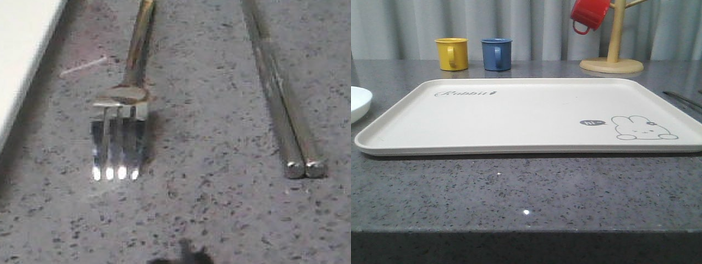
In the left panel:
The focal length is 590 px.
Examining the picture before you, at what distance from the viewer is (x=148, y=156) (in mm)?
236

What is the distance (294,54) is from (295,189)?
110 mm

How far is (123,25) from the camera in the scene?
34.6 centimetres

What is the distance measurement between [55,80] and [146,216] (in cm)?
11.4

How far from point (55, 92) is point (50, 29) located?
0.171 feet

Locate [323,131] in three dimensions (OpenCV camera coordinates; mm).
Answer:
(61, 0, 246)

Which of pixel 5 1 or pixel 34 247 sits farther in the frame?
pixel 5 1

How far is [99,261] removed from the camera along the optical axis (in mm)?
190

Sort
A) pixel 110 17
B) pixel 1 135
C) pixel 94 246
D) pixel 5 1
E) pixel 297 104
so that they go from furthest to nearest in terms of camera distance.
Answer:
1. pixel 5 1
2. pixel 110 17
3. pixel 297 104
4. pixel 1 135
5. pixel 94 246

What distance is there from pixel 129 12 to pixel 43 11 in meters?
0.053

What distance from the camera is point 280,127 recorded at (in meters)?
0.242

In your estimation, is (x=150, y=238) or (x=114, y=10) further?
(x=114, y=10)

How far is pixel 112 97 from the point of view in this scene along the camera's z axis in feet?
0.771

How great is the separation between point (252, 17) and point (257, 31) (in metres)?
0.020

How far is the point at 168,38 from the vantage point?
0.329m

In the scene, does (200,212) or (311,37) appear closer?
(200,212)

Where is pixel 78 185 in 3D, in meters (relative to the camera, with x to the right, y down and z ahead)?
(-0.037, 0.020, 0.223)

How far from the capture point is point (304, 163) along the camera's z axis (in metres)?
0.222

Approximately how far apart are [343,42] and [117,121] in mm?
147

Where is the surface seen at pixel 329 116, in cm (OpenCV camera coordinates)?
(6.7, -0.7, 25.5)

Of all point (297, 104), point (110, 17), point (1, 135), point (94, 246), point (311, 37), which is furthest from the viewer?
point (110, 17)

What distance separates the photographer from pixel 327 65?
11.53 inches

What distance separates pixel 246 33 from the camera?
33.0 centimetres
